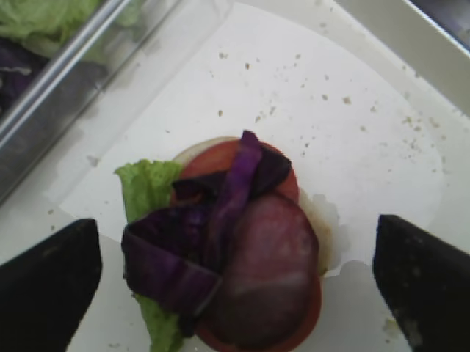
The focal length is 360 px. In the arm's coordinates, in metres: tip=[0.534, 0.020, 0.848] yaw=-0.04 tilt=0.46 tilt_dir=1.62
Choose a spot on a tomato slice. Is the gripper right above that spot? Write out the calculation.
Tomato slice: pixel (283, 187)
Going straight down, the gripper lands at: (240, 233)
Offset right in the picture ≈ 0.018 m
Offset up in the picture ≈ 0.018 m
Picture right, in the arm's axes = (cos(yaw), sin(yaw)) = (cos(-0.04), sin(-0.04)) = (0.999, -0.040)
Picture up, in the arm's axes = (-sin(yaw), cos(yaw)) = (0.040, 0.999)
Move = offset right · picture right + offset up · picture up = 0.018 · (0.999, -0.040) + 0.018 · (0.040, 0.999) = (0.019, 0.017) m
Goal = tip + move = (0.534, 0.020) + (0.019, 0.017) = (0.553, 0.037) m
Distance to move = √(0.019² + 0.017²) = 0.025 m
Lined up (within 0.02 m)? 0.025 ≥ 0.02, so no
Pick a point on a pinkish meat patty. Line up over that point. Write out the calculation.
Pinkish meat patty: pixel (268, 275)
Going straight down, the gripper lands at: (240, 233)
Offset right in the picture ≈ 0.011 m
Offset up in the picture ≈ -0.017 m
Picture right, in the arm's axes = (cos(yaw), sin(yaw)) = (cos(-0.04), sin(-0.04)) = (0.999, -0.040)
Picture up, in the arm's axes = (-sin(yaw), cos(yaw)) = (0.040, 0.999)
Move = offset right · picture right + offset up · picture up = 0.011 · (0.999, -0.040) + (-0.017) · (0.040, 0.999) = (0.010, -0.017) m
Goal = tip + move = (0.534, 0.020) + (0.010, -0.017) = (0.544, 0.003) m
Distance to move = √(0.010² + (-0.017)²) = 0.01972 m
Already lined up (within 0.02 m)? 0.01972 < 0.02, so yes
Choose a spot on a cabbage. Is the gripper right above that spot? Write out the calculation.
Cabbage: pixel (199, 235)
Going straight down, the gripper lands at: (240, 233)
Offset right in the picture ≈ -0.015 m
Offset up in the picture ≈ 0.000 m
Picture right, in the arm's axes = (cos(yaw), sin(yaw)) = (cos(-0.04), sin(-0.04)) = (0.999, -0.040)
Picture up, in the arm's axes = (-sin(yaw), cos(yaw)) = (0.040, 0.999)
Move = offset right · picture right + offset up · picture up = -0.015 · (0.999, -0.040) + 0.000 · (0.040, 0.999) = (-0.015, 0.001) m
Goal = tip + move = (0.534, 0.020) + (-0.015, 0.001) = (0.519, 0.021) m
Distance to move = √((-0.015)² + 0.001²) = 0.015 m
Lined up (within 0.02 m)? 0.015 < 0.02, so yes
